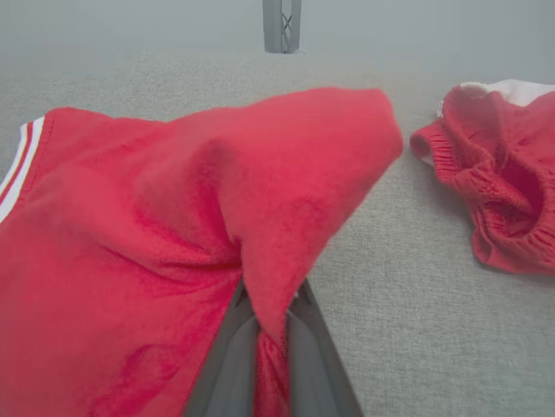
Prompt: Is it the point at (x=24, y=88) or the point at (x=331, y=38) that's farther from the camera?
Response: point at (x=331, y=38)

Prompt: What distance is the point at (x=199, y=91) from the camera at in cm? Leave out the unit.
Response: 28.3

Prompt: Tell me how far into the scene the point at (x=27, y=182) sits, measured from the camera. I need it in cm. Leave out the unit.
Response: 16.2

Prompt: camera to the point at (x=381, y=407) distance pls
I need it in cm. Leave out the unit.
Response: 12.9

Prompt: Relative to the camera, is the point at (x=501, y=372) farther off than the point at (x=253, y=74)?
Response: No.

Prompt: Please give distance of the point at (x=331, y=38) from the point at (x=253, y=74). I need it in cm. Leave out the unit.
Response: 37.7

